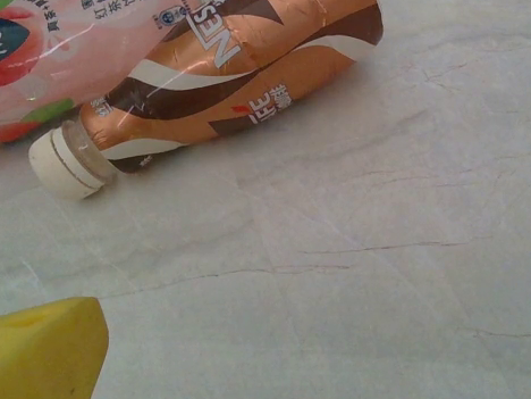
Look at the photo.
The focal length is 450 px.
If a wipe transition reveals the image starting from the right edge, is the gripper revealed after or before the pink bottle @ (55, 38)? before
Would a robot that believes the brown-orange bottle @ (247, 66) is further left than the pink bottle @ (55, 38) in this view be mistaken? yes
